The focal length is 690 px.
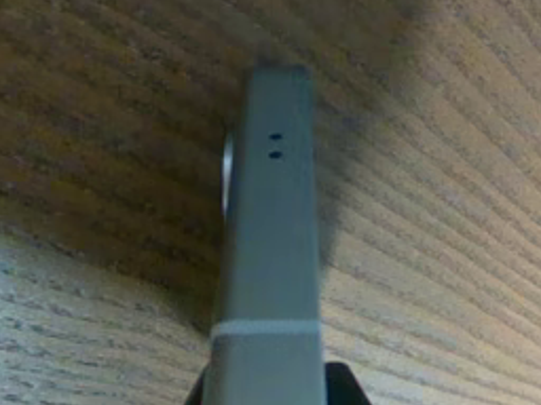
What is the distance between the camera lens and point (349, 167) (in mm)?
99

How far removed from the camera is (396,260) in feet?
0.377

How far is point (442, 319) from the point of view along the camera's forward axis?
0.131m

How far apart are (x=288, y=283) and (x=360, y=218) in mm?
41

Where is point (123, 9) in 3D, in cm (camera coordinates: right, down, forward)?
(-1.5, -2.0, 7.1)

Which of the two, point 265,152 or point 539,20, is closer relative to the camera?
point 265,152

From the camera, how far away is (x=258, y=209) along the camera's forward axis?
72 mm

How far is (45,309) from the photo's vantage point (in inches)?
3.49

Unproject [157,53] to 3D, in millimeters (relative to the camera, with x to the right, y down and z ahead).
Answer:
(-13, -17, 76)

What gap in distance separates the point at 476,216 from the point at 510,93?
0.023m

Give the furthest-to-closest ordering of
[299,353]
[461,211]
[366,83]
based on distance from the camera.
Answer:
1. [461,211]
2. [366,83]
3. [299,353]

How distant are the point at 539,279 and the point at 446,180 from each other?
0.044 meters

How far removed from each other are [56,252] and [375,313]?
58mm

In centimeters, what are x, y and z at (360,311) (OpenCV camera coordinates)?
(1.5, 1.8, 11.8)

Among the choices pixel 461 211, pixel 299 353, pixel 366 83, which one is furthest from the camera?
pixel 461 211

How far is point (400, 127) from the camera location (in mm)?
98

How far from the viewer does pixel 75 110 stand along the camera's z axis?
7.5cm

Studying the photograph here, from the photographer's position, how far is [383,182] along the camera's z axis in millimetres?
103

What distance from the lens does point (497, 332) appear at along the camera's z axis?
0.143m

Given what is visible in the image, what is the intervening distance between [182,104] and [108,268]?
0.079 feet

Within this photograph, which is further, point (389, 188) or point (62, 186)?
point (389, 188)

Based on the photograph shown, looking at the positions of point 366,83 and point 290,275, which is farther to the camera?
point 366,83
